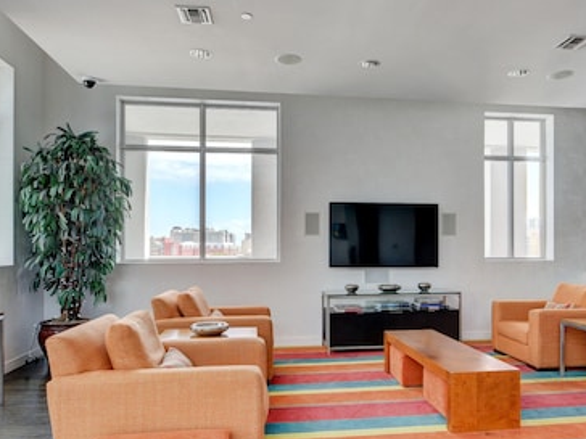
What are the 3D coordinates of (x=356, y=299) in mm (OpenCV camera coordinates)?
(785, 979, 6015)

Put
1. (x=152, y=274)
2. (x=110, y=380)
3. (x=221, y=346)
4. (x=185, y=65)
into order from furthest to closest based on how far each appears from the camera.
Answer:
(x=152, y=274) → (x=185, y=65) → (x=221, y=346) → (x=110, y=380)

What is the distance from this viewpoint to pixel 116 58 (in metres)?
4.92

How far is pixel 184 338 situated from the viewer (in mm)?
3711

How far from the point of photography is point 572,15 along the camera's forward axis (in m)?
3.59

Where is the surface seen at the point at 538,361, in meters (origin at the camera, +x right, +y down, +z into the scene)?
(2.38, 1.37, 4.59)

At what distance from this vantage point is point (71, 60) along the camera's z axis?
4.99 metres

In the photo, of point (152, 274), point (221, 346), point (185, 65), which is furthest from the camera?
point (152, 274)

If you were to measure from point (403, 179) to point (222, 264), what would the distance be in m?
2.47

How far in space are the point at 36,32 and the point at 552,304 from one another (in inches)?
219

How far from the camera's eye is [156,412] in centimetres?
242

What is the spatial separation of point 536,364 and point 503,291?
181cm

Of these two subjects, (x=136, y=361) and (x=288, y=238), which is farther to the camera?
(x=288, y=238)

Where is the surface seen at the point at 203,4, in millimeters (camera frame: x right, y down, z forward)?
(-613, -1521, 3710)

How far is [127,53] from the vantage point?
15.7 ft

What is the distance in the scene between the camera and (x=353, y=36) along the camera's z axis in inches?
165

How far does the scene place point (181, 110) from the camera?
6369 millimetres

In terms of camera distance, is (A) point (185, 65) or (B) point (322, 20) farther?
(A) point (185, 65)

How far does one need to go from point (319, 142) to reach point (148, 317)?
3.58 metres

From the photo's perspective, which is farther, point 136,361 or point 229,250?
point 229,250

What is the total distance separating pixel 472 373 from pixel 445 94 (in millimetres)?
3628

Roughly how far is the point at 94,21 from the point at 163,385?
296cm

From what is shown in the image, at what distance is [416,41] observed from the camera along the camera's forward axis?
166 inches
